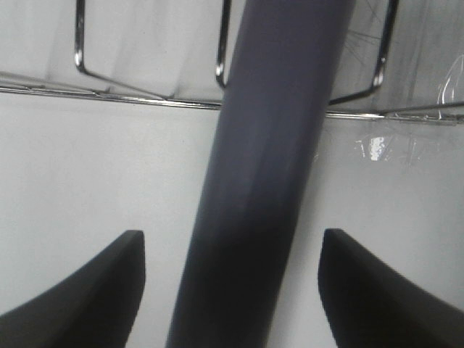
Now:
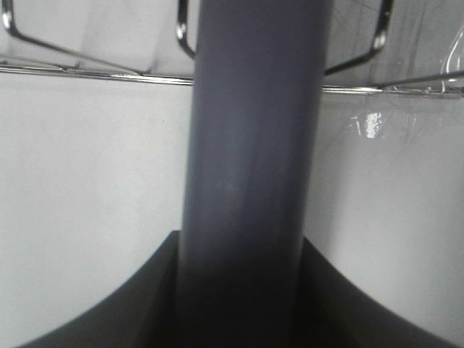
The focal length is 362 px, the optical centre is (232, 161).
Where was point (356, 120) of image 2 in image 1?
[360, 144]
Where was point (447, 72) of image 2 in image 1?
[443, 101]
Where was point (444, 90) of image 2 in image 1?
[441, 118]
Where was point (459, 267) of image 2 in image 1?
[459, 284]
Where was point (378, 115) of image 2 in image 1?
[380, 139]
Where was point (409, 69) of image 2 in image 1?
[408, 98]
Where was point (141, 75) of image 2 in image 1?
[165, 100]
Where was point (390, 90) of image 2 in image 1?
[391, 116]
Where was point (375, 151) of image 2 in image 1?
[378, 172]
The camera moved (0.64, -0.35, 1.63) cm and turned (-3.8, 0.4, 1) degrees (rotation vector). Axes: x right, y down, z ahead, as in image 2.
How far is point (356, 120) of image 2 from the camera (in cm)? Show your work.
Match in image 1: (360, 144)
Lens distortion: small
Corrected for the turn = (360, 144) rotated by (3.8, -0.4, -1) degrees = (357, 118)
Shift in y = 118 - 120 = -2 px, too small to triangulate
Depth ~ 18.8 cm
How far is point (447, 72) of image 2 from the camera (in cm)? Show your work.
Match in image 1: (443, 101)
Lens distortion: small
Corrected for the turn = (443, 101) rotated by (3.8, -0.4, -1) degrees = (441, 73)
Shift in x = 441 - 447 = -6 px, too small to triangulate
Depth ~ 17.9 cm
